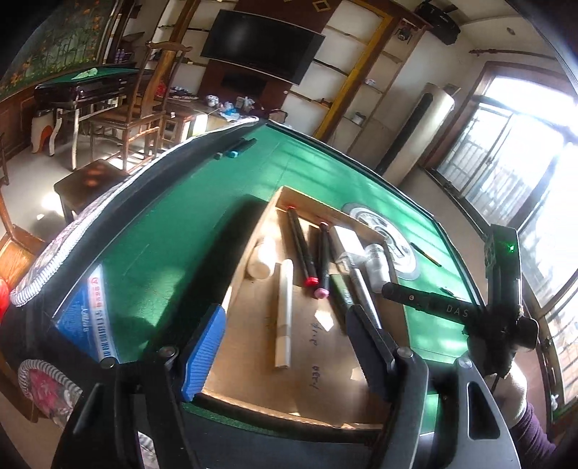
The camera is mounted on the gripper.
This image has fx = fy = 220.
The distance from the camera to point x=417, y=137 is 170.4 cm.
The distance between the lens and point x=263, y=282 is 23.5 cm.
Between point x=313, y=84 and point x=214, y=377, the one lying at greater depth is point x=313, y=84.
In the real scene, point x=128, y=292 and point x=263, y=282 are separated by 13.9 cm, point to point.
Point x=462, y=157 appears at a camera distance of 158.5 cm.
